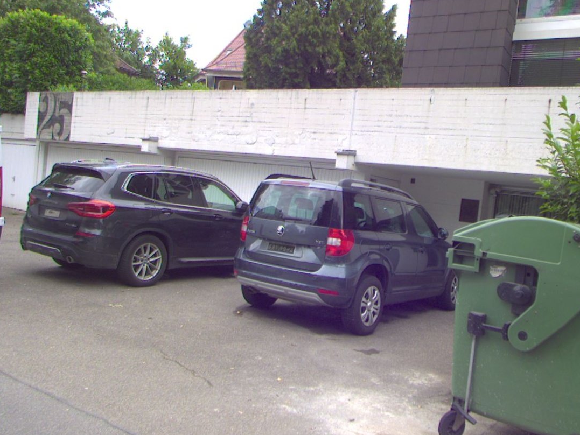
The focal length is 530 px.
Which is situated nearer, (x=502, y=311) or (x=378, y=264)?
(x=502, y=311)

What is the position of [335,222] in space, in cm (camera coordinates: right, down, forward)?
(49, 5, 562)

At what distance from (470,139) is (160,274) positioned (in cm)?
529

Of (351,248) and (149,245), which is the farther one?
(149,245)

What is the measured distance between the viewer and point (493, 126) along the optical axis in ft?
27.5

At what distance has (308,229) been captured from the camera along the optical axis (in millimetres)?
5756

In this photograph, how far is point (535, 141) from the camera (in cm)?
803

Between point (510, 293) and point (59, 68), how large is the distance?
53.5 feet

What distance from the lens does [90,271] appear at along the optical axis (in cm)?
834

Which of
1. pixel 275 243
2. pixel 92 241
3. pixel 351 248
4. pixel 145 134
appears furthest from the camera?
pixel 145 134

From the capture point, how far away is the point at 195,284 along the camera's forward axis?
8.07 m

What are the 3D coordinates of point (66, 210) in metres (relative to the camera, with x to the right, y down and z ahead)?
(-2.83, -0.08, 7.01)

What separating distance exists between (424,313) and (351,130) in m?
3.79

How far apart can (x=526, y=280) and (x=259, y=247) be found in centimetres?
365

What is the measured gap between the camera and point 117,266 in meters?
7.07

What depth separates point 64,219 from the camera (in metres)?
6.93

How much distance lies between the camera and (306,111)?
34.4ft

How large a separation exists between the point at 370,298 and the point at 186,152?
27.0 ft

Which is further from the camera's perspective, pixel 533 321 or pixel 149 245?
pixel 149 245

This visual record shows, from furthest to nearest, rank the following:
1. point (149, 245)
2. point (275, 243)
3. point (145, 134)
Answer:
point (145, 134), point (149, 245), point (275, 243)

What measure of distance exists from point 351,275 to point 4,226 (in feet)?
13.4

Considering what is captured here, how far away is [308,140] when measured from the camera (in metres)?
10.5

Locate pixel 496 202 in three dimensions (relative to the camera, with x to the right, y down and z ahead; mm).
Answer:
(4437, -313, 11120)
